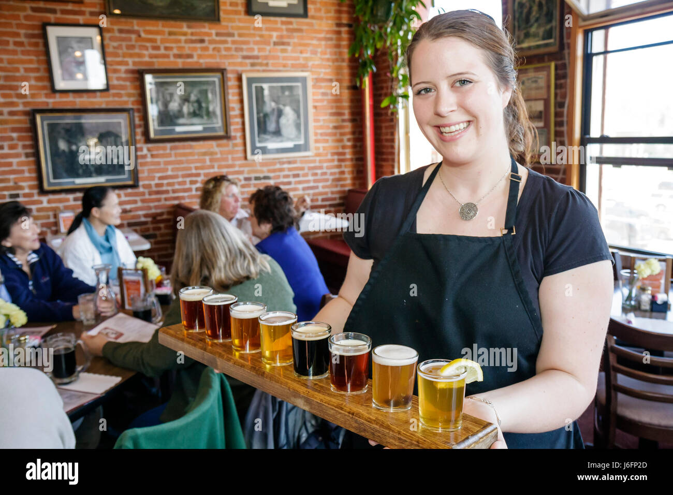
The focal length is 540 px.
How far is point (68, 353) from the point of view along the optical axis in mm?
2053

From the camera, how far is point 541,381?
41.7 inches

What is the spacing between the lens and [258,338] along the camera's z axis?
1257mm

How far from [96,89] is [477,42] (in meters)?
4.85

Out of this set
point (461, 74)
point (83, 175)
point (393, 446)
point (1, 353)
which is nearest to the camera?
point (393, 446)

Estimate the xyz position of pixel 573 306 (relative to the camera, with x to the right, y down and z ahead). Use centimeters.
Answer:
(48, 12, 108)

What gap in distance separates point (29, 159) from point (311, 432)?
4.29 metres

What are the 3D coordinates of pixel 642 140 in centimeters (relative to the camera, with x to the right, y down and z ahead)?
(228, -80, 400)

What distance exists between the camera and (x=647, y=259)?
2.94 meters

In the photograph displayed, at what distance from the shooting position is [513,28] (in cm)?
462

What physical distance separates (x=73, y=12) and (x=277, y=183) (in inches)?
101

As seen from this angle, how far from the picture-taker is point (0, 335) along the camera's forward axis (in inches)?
86.3

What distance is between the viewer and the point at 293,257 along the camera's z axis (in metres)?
3.33

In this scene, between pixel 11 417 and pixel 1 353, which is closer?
pixel 11 417

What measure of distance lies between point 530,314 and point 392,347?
329mm

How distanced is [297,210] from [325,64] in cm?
180

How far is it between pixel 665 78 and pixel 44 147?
5215 mm

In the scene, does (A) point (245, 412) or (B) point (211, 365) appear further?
(A) point (245, 412)

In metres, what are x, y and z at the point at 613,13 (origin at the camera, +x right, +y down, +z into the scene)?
(2.03, -1.71, 3.92)

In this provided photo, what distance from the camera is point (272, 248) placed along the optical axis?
3.34 meters

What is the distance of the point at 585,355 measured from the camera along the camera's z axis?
1.07 metres

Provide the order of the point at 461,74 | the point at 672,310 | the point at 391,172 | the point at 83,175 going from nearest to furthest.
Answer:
the point at 461,74
the point at 672,310
the point at 83,175
the point at 391,172
